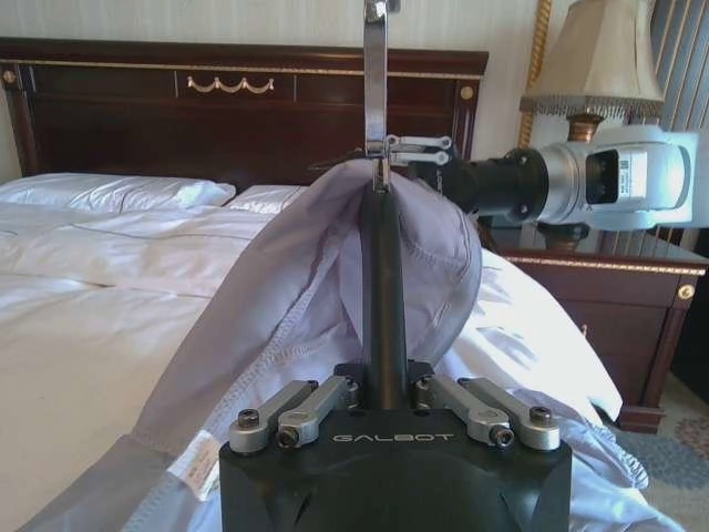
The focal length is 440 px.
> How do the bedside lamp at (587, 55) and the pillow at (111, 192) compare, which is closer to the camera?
the bedside lamp
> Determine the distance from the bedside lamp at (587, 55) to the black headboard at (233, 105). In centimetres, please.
approximately 126 centimeters
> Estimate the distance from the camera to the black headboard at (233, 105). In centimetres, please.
approximately 173 centimeters
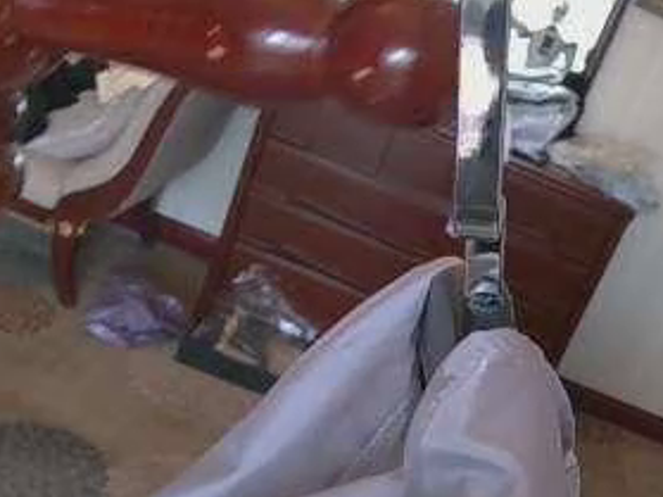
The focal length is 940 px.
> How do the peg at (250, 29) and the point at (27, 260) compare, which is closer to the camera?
the peg at (250, 29)
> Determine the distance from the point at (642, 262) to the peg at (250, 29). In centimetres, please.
approximately 332 centimeters
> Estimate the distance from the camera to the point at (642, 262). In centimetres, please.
approximately 332 centimeters
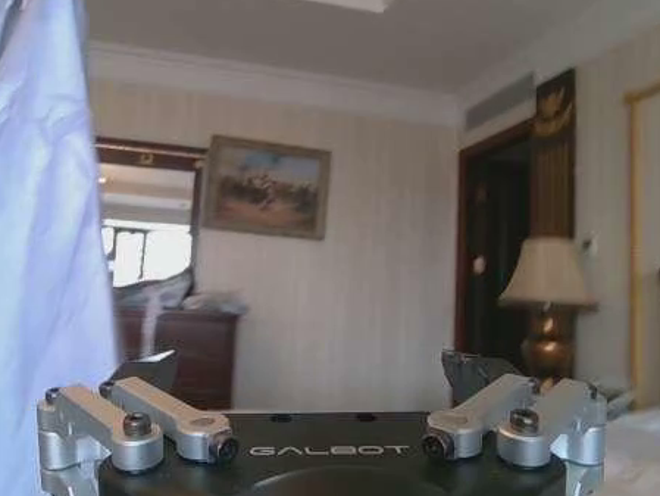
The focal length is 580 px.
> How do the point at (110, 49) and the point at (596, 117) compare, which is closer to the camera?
the point at (596, 117)
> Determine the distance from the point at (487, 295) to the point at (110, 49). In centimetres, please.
approximately 296 centimeters
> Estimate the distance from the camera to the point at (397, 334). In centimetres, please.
approximately 402 centimeters
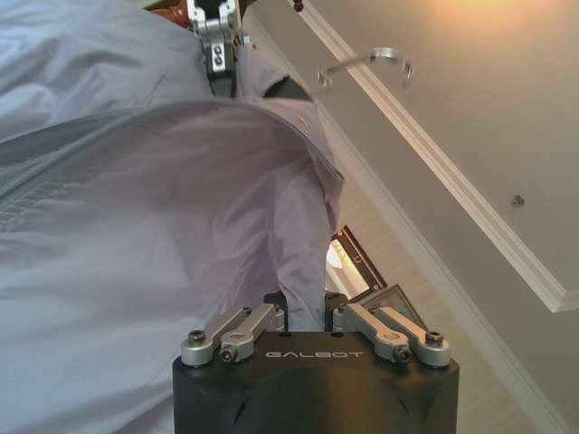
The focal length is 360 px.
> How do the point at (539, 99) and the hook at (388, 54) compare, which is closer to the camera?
the point at (539, 99)
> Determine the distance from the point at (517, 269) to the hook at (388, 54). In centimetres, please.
approximately 187 centimeters
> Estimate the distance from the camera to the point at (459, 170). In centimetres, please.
approximately 282 centimeters
